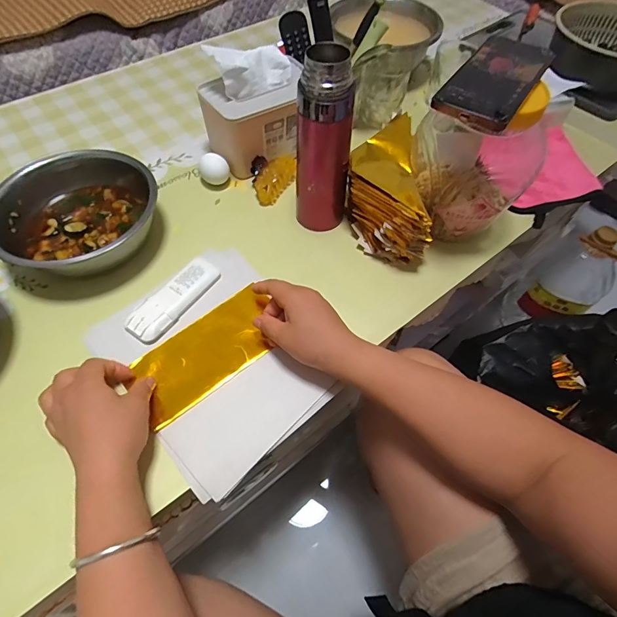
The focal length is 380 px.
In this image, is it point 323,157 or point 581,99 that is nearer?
point 323,157

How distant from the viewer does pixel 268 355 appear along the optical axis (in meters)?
0.432

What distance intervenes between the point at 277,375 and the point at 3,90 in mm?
1134

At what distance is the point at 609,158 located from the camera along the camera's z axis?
66.0 cm

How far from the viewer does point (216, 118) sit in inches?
21.40

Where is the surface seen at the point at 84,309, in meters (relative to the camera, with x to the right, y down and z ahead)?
(-0.282, 0.001, 0.484)

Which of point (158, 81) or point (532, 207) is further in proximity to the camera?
point (158, 81)

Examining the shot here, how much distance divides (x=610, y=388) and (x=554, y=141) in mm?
501

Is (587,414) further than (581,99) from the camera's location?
Yes

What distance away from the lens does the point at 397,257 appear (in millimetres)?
510

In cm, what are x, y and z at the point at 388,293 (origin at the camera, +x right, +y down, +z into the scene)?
(10.6, -2.0, 51.0)

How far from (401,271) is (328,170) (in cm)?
16.0

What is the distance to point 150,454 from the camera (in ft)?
1.231

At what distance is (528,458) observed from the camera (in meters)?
0.327

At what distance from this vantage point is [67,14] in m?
1.008

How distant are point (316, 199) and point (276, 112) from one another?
14.4cm

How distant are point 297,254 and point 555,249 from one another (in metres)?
0.671

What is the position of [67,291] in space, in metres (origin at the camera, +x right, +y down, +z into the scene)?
(-0.309, -0.021, 0.492)

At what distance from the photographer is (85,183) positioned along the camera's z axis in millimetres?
505

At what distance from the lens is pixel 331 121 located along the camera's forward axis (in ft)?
1.376

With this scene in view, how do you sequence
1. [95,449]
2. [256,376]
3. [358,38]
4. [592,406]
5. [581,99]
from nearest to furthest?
[95,449] → [256,376] → [358,38] → [581,99] → [592,406]

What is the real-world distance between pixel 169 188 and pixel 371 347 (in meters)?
0.407

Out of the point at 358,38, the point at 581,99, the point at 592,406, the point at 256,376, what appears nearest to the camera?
the point at 256,376
